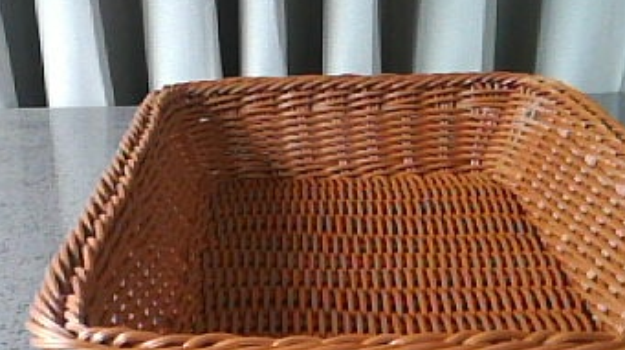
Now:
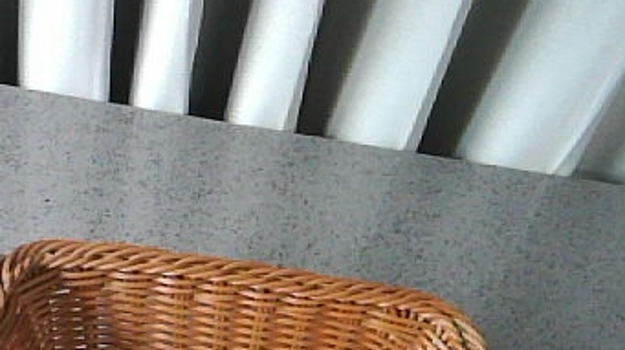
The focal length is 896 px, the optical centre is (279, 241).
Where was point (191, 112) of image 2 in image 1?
hidden
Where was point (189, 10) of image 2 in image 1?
[275, 0]
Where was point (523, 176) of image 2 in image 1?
[591, 92]
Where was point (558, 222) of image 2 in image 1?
out of view
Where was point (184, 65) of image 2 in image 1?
[279, 54]
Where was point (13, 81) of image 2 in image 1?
hidden
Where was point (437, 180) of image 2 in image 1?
hidden
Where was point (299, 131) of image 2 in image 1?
hidden
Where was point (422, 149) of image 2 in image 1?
hidden
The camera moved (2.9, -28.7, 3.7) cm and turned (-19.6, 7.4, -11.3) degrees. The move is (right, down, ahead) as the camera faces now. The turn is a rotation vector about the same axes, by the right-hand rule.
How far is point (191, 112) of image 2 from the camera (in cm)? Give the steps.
Same point in image 1: hidden, so can't triangulate
Depth ~ 66.9 cm
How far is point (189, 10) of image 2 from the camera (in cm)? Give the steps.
Same point in image 1: (275, 0)
Lens distortion: small
Without the rotation = (275, 0) rotated by (19.6, -7.4, 11.3) degrees = (238, -387)
Shift in y = -387 - 10 = -397 px
Pixels from centre = -387 - 241 = -628 px
Depth = (focal length * move down - pixels from centre * move ahead) / shift = (896 * (-28.7) - (-628) * 3.7) / (-397) = (-25715.2 - (-2323.6)) / (-397) = -23391.6 / (-397) = 58.9 cm
